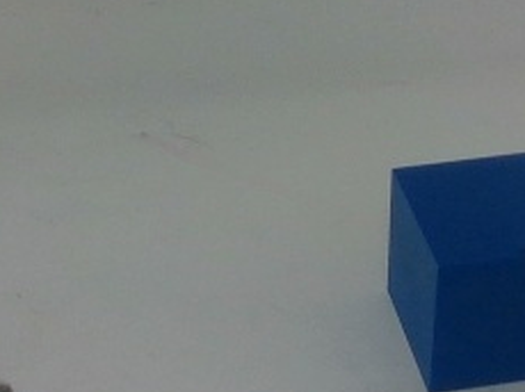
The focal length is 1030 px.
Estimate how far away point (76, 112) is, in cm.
45.5
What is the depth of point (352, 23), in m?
0.525
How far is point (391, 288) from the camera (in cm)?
35.0
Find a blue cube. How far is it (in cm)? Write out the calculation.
Pixel: (496, 240)
Opposite edges: (486, 157), (513, 379)
Size in pixels = √((513 − 486)² + (379 − 157)²) = 224 px
True size ≈ 6.9 cm
Depth = focal length × true size ÷ size in pixels = 1030 × 6.9 ÷ 224 = 31.7 cm
